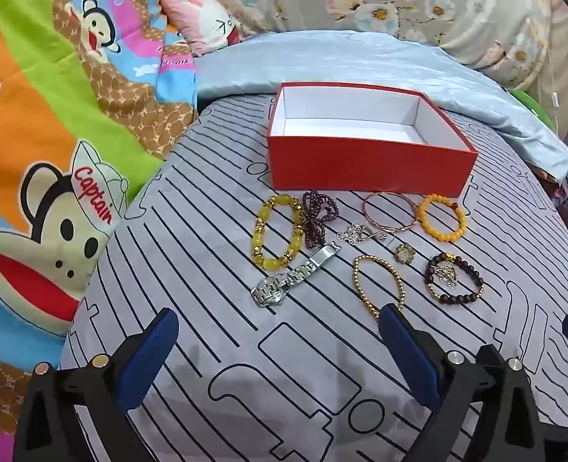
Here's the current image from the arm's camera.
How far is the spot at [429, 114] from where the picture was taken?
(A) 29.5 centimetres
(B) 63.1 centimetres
(A)
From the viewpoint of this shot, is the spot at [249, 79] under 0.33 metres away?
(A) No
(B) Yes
(A)
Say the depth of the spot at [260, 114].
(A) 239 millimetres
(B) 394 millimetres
(B)
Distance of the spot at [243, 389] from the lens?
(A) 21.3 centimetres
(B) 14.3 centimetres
(B)
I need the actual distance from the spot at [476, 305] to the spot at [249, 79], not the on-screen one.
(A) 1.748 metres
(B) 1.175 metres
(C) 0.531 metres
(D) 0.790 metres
(C)
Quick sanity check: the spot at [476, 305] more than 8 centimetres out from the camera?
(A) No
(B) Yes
(B)
